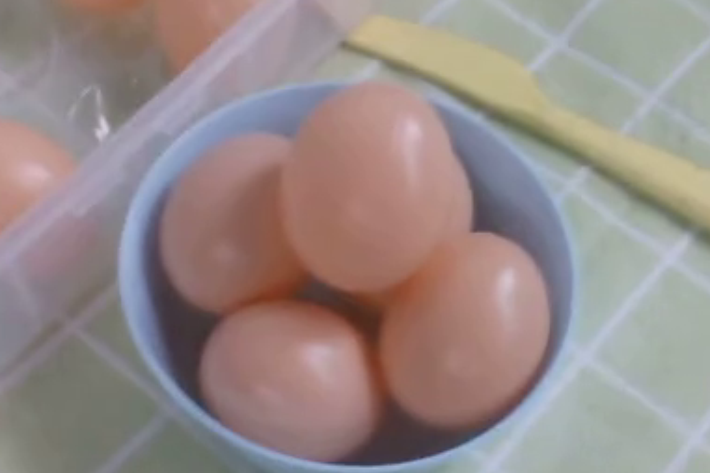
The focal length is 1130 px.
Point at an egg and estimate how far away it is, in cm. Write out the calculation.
Pixel: (466, 328)
Edges: (401, 404), (535, 264)
Apparent span = √((535 − 401)² + (404 − 264)²) = 194 px
True span ≈ 5.0 cm
Distance from the camera = focal length × true span ÷ apparent span = 1130 × 5.0 ÷ 194 = 29.1 cm
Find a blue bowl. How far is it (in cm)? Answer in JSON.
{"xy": [515, 207], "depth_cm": 31.6}
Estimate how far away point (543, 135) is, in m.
0.380
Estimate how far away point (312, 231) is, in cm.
27.4
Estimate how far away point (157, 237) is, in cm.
31.0
